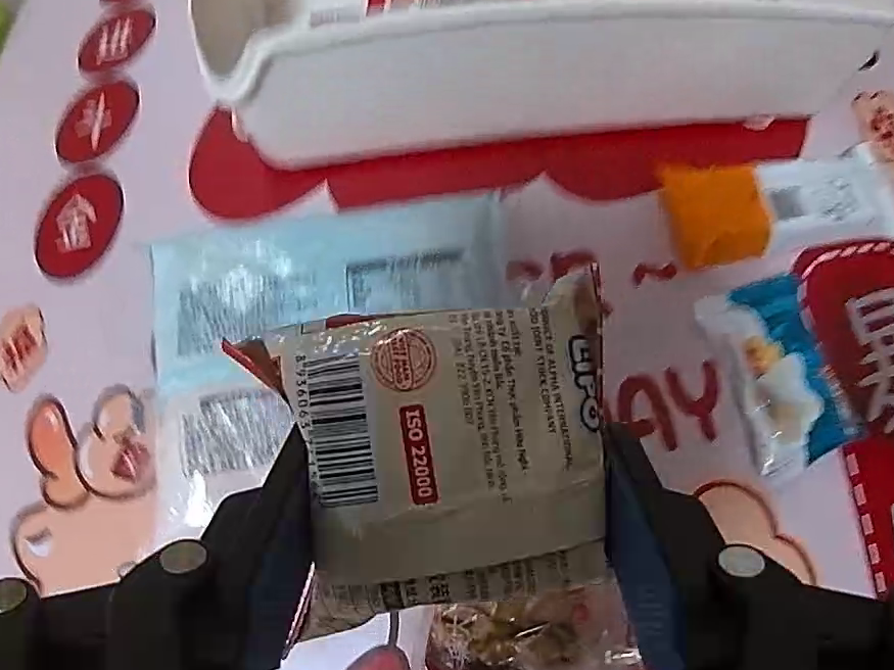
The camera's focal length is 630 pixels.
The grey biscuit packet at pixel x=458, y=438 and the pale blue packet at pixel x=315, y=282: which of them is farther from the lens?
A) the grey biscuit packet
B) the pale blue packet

B

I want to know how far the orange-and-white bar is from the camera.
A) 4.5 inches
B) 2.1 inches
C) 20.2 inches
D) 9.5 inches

D

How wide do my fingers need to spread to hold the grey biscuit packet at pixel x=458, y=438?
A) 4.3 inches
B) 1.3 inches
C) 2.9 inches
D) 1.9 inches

D

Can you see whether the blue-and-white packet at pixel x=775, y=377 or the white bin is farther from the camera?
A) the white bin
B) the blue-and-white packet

A

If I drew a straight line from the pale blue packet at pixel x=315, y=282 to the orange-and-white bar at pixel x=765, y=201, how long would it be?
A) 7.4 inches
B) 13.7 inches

A

